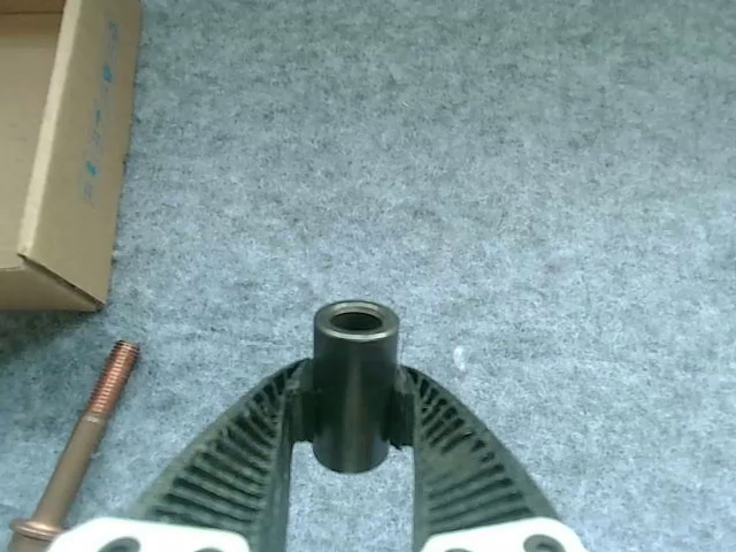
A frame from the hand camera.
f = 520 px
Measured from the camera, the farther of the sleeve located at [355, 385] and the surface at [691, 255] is the surface at [691, 255].
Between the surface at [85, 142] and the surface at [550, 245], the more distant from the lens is the surface at [550, 245].
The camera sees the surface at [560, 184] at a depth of 9 inches.
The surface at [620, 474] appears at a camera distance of 8 inches.
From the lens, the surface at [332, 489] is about 7 inches away.
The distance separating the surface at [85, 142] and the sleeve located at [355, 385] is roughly 6 inches.
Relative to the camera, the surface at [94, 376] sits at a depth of 8 inches.
